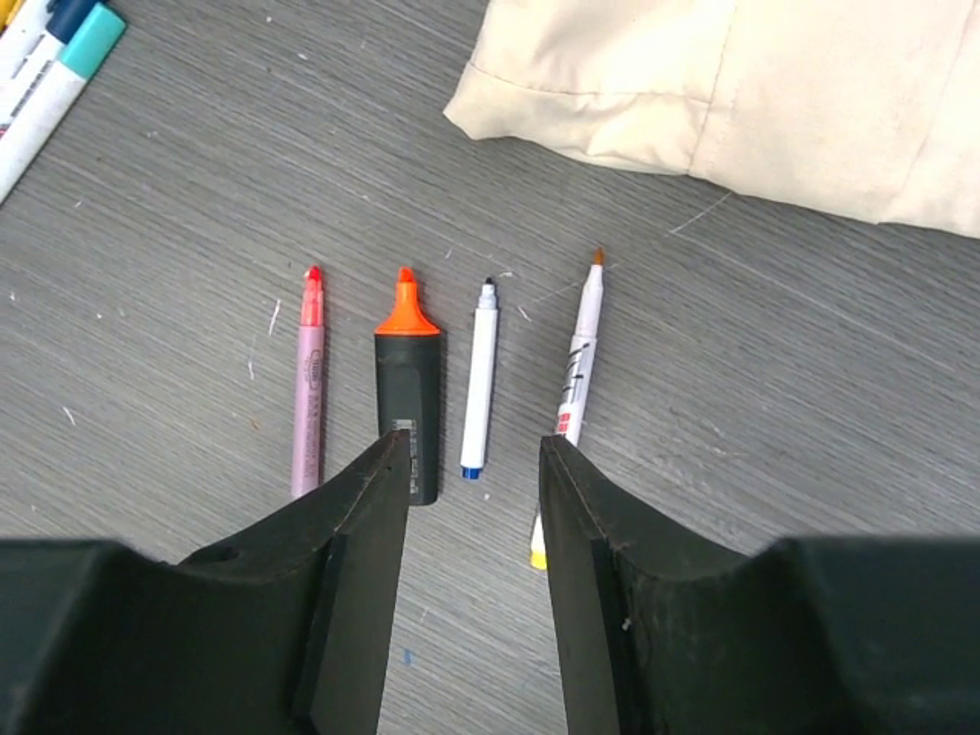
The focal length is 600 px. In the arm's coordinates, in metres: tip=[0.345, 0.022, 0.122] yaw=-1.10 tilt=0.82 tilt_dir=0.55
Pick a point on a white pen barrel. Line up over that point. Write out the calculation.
White pen barrel: at (484, 325)
Spot straight below the gripper: (498, 402)
Error right in the picture ≈ -0.005 m
Error up in the picture ≈ 0.033 m
Picture right, in the arm's axes = (cos(yaw), sin(yaw)) = (cos(-1.10), sin(-1.10)) = (0.454, -0.891)
Picture up, in the arm's axes = (-sin(yaw), cos(yaw)) = (0.891, 0.454)
Move = error right · picture right + error up · picture up = -0.005 · (0.454, -0.891) + 0.033 · (0.891, 0.454) = (0.027, 0.019) m
Goal = tip + move = (0.345, 0.022) + (0.027, 0.019) = (0.372, 0.041) m
Length of the move = √(0.027² + 0.019²) = 0.033 m
Already lined up (within 0.02 m)? 0.033 ≥ 0.02, so no
